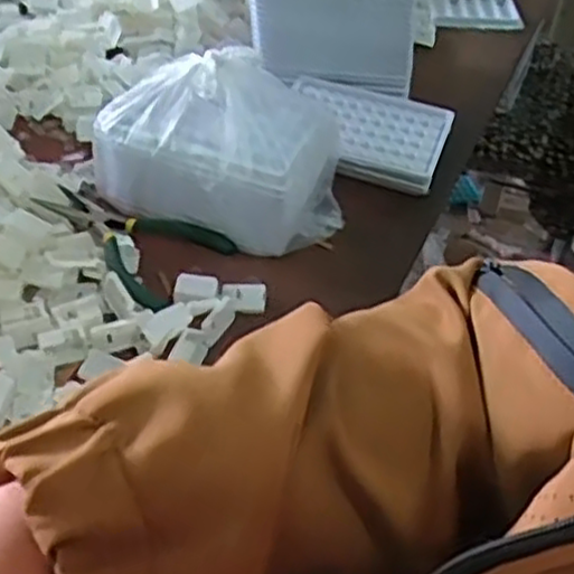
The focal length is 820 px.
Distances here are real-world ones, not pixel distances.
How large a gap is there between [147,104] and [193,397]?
1.007 feet

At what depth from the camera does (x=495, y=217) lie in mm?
1794

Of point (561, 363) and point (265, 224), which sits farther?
point (265, 224)

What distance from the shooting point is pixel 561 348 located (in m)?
0.28

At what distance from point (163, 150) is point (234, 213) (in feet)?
0.20

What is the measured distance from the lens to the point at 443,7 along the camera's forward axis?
0.81 m

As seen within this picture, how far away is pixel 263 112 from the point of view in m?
0.51

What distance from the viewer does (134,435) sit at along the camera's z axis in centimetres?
25.9

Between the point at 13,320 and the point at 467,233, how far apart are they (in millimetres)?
1365

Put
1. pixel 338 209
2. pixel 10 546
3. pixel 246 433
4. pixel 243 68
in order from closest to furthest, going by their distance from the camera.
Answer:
pixel 10 546, pixel 246 433, pixel 243 68, pixel 338 209

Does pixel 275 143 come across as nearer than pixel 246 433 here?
No

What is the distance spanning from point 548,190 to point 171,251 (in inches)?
31.22

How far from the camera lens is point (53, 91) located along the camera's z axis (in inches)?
25.19

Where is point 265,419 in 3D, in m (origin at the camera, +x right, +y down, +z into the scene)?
(-0.007, 0.043, 0.269)

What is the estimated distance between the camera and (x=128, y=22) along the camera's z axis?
2.275 feet

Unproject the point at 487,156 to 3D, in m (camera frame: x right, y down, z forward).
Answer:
(0.287, -0.187, 1.156)

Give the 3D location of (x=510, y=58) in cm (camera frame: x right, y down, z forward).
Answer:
(22.3, -22.8, 80.0)

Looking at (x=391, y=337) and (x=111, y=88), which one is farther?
(x=111, y=88)

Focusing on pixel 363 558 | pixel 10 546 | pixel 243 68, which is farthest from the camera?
pixel 243 68

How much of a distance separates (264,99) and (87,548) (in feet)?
1.13

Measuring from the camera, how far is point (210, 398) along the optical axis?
0.27m

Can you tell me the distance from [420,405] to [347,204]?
0.961 feet

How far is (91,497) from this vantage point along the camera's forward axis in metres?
0.24
